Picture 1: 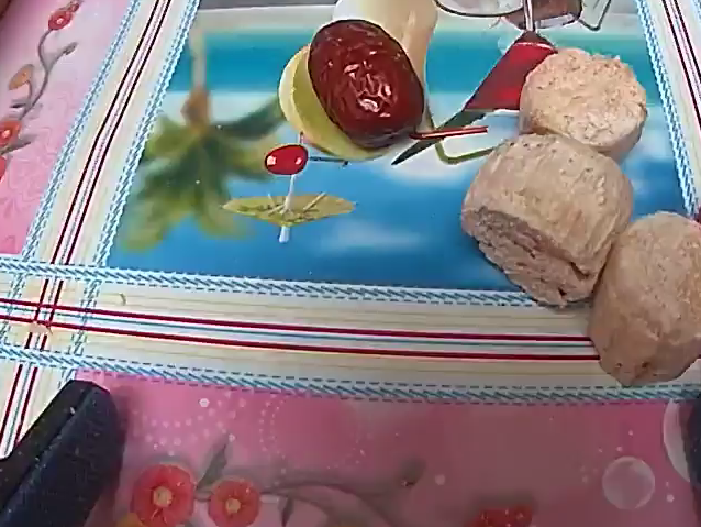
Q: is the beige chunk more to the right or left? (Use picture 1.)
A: right
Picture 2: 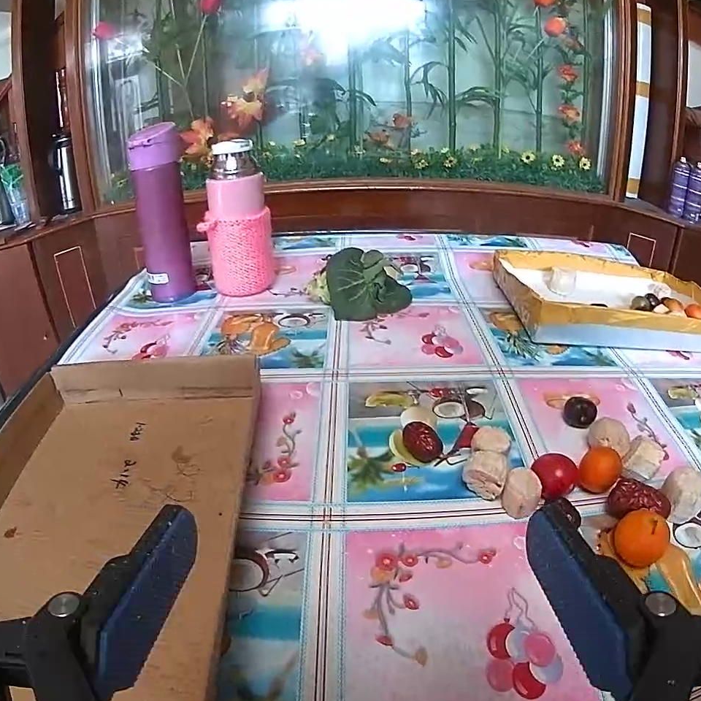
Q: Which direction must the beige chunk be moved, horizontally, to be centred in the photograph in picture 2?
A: left
